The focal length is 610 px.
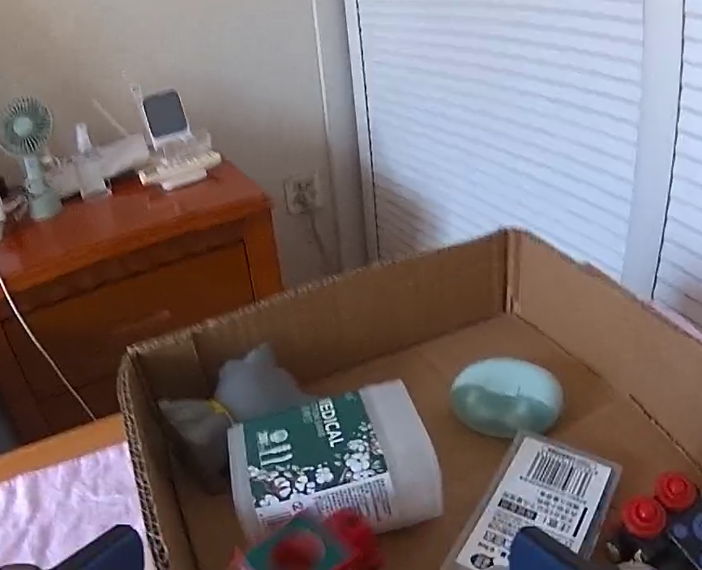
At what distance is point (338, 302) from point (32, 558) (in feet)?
0.734

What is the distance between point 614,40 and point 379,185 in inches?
28.73

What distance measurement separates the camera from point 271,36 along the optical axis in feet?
3.831

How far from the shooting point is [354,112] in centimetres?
129.3

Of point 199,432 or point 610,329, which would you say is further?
point 610,329

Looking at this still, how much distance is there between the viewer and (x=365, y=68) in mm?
1198

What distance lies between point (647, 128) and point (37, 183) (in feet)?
2.901

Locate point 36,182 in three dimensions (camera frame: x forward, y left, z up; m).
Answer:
(0.897, 0.511, 0.187)

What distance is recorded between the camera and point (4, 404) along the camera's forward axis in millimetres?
811

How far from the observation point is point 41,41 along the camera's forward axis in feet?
3.128

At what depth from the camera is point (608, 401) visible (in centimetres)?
31.0

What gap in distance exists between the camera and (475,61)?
2.868ft

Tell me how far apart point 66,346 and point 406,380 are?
629 mm

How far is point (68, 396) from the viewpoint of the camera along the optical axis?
830mm

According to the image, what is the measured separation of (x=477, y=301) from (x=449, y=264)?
0.124ft

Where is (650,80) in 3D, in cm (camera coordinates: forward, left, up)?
(55.8, -31.2, 22.7)

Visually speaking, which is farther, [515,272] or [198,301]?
[198,301]

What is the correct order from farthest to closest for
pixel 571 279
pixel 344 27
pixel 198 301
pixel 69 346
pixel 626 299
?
pixel 344 27
pixel 198 301
pixel 69 346
pixel 571 279
pixel 626 299

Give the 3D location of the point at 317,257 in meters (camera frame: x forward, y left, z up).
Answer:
(1.434, 0.079, 0.067)

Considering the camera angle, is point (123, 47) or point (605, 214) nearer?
point (605, 214)

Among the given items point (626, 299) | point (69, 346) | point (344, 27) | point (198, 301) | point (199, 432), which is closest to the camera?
point (199, 432)

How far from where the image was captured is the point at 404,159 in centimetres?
117.1

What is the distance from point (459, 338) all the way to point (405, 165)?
0.837m
